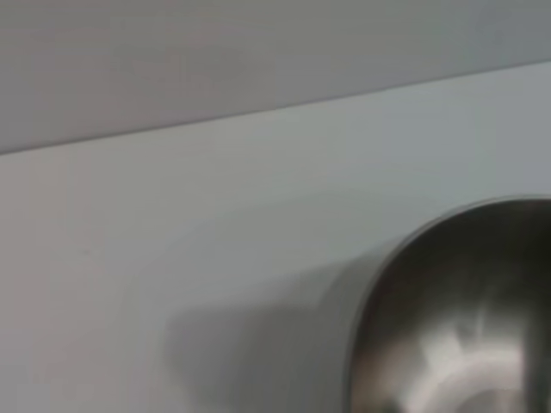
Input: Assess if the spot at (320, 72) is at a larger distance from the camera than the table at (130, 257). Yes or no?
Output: Yes
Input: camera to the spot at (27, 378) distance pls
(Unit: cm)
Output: 31.9 cm
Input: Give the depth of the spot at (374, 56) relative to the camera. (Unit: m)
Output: 0.422 m
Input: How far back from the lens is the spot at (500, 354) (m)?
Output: 0.319 m
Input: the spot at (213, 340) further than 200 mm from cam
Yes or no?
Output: Yes
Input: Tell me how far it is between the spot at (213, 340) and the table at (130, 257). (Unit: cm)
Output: 8.5 cm
